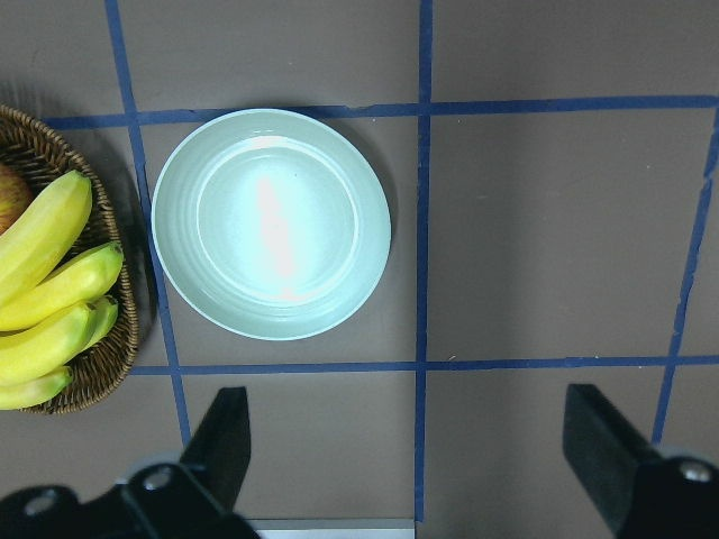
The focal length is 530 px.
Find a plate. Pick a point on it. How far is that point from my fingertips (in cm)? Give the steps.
Where the fingertips would meet: at (406, 395), depth ≈ 15.9 cm
Plate: at (273, 230), depth ≈ 45.0 cm
Forward = object depth - fingertip depth = 45.0 - 15.9 = 29.1 cm
Right of the fingertips ≈ -9.3 cm
Down from the fingertips ≈ -7.0 cm
Total distance = √(forward² + right² + down²) = √(29.1² + (-9.3)² + (-7.0)²) = 31.3 cm
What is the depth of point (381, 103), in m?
0.421
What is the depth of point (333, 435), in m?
0.533
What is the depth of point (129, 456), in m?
0.547
